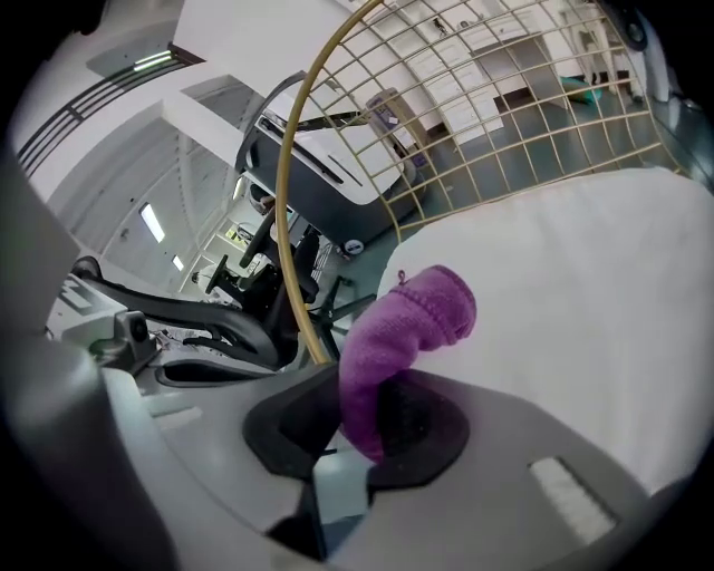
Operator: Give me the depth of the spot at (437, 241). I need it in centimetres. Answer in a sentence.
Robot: Relative to the camera, the spot at (437, 241) sits at a depth of 18 centimetres.
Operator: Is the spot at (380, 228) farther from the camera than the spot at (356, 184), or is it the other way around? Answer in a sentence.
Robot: Comparing how far the spot at (380, 228) and the spot at (356, 184) are from the camera, the farther is the spot at (380, 228).
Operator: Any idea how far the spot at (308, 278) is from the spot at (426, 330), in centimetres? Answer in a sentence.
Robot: As the crow flies, the spot at (308, 278) to the spot at (426, 330) is 52 centimetres.
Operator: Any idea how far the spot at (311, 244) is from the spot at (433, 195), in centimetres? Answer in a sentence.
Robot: The spot at (433, 195) lies at a distance from the spot at (311, 244) of about 79 centimetres.
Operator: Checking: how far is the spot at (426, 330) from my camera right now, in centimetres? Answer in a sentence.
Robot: From the lens, the spot at (426, 330) is about 8 centimetres away.
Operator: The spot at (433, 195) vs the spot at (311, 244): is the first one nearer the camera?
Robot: no
